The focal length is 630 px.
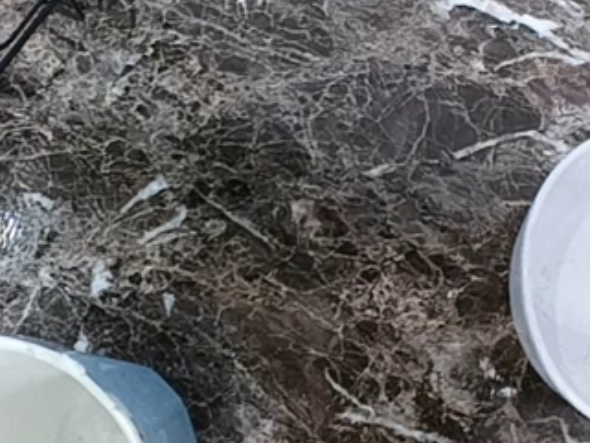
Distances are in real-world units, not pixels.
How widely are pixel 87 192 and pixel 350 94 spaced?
122mm

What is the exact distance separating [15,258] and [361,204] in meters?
0.151

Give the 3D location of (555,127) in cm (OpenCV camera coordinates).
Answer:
(11.9, -4.1, 26.9)

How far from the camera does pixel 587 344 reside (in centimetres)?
23.9

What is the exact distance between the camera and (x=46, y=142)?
0.874 feet

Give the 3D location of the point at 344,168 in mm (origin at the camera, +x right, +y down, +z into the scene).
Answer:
(21, -22, 264)

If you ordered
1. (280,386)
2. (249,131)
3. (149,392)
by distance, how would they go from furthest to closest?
1. (249,131)
2. (280,386)
3. (149,392)

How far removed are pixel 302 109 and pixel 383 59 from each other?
0.044 m

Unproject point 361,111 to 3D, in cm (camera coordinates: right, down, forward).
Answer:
(2.9, -4.7, 27.0)

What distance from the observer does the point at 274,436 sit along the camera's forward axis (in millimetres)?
242

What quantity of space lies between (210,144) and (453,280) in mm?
117

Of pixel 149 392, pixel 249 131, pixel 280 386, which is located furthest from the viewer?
pixel 249 131

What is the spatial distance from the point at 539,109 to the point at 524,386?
0.122 m

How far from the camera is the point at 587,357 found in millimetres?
237

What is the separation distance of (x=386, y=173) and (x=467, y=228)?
0.136 feet

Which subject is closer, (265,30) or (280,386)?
(280,386)

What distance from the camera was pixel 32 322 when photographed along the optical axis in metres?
0.250

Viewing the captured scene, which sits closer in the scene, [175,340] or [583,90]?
[175,340]

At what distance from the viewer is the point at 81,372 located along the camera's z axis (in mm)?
138

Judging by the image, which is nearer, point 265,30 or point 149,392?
point 149,392

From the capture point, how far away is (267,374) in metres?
0.247

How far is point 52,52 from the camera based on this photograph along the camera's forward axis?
0.276 meters

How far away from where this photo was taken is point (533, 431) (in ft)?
0.793
